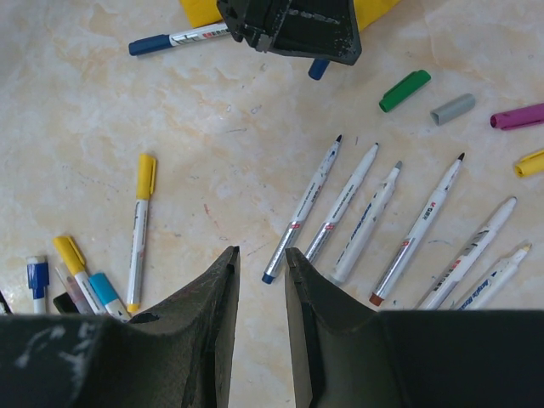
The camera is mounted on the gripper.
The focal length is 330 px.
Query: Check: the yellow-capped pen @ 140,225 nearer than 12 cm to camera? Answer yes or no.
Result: No.
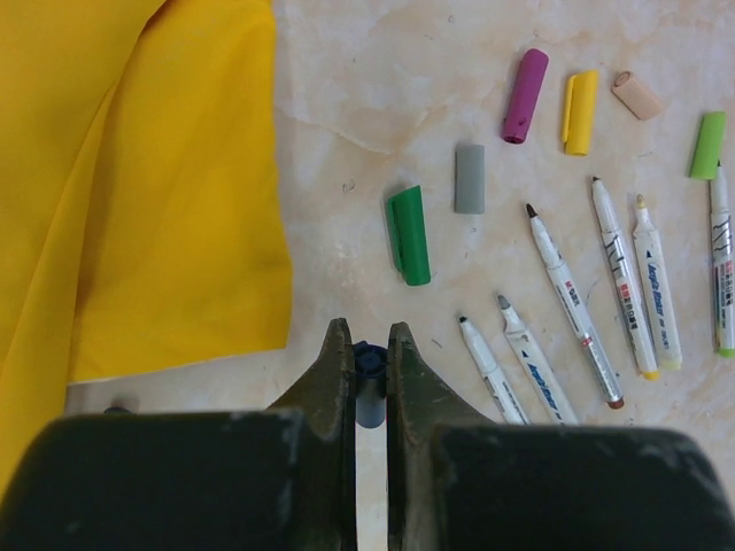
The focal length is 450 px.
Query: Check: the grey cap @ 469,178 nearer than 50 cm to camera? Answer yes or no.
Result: Yes.
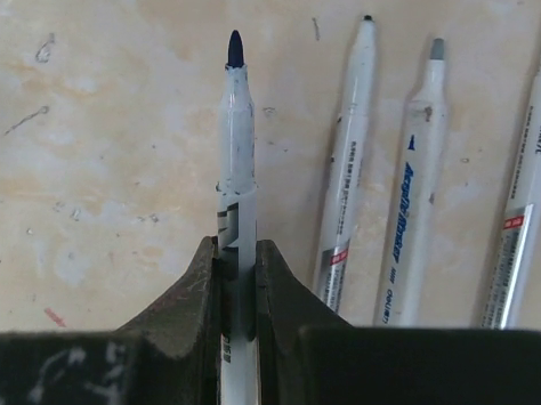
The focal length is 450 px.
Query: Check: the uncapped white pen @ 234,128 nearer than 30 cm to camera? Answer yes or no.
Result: Yes.
